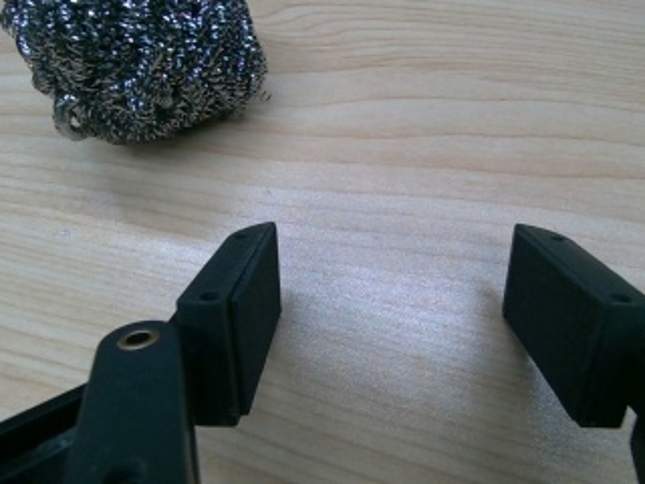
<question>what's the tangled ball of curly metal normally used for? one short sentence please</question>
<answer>it's used for scrubbing dirty pots and pans.</answer>
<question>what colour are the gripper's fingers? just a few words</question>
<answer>they're black</answer>
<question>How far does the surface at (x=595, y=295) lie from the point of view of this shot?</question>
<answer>6.3 cm</answer>
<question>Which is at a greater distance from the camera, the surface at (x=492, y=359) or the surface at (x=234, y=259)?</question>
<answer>the surface at (x=492, y=359)</answer>
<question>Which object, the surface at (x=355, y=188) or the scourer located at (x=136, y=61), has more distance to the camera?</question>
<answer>the surface at (x=355, y=188)</answer>
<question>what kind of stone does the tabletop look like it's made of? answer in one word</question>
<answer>wood</answer>
